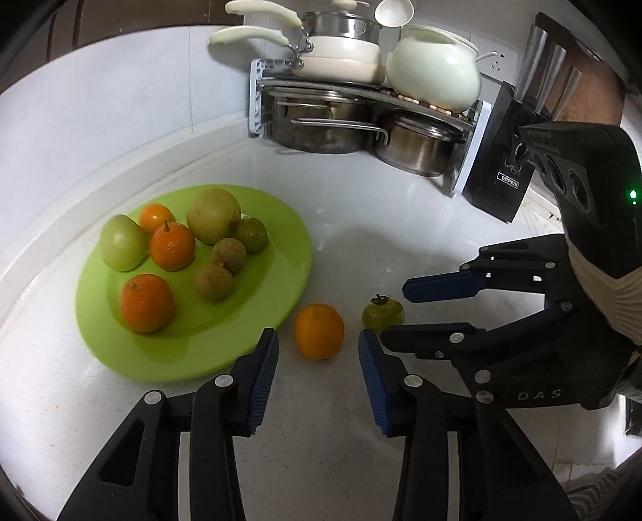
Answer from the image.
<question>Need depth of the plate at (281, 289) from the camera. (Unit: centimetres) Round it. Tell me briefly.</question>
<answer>The depth of the plate at (281, 289) is 17cm.</answer>
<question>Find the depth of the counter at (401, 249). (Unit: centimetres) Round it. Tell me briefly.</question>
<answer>The counter at (401, 249) sits 24cm from the camera.</answer>
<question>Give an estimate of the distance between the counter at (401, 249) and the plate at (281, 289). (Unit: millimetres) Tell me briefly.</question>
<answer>A string stretched from the counter at (401, 249) to the plate at (281, 289) would measure 136mm.</answer>
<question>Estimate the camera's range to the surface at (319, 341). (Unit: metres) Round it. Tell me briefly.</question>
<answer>From where the picture was taken, the surface at (319, 341) is about 0.14m away.</answer>
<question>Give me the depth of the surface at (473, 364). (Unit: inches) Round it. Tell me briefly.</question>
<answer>The surface at (473, 364) has a depth from the camera of 3in.</answer>
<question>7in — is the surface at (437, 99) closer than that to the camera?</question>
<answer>No.</answer>
